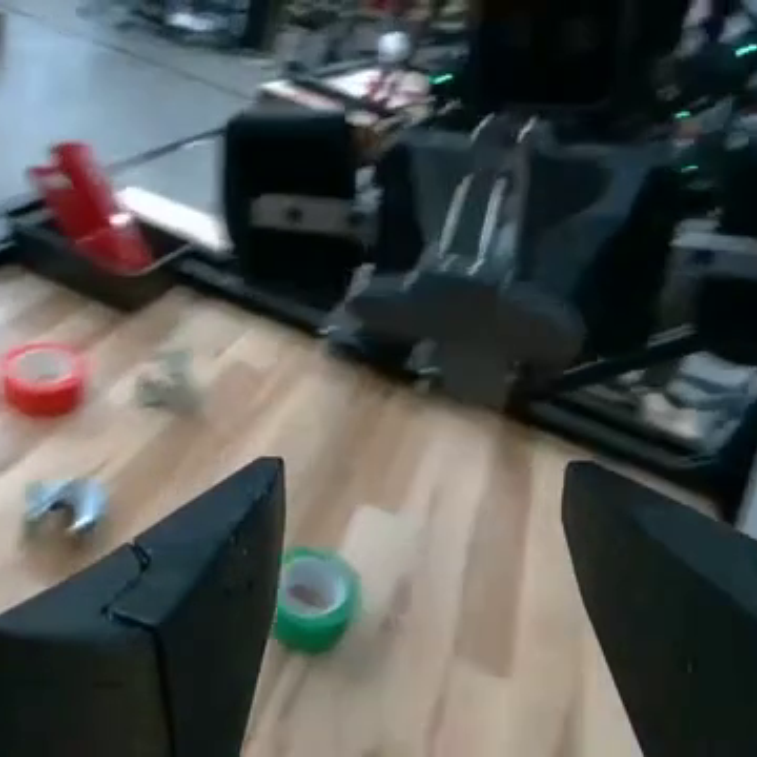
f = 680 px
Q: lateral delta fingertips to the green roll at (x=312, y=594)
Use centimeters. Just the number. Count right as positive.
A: -4.5
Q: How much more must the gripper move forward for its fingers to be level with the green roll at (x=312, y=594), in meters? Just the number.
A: 0.256
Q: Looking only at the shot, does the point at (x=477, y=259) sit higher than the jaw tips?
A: yes
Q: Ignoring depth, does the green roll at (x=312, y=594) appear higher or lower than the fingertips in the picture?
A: lower
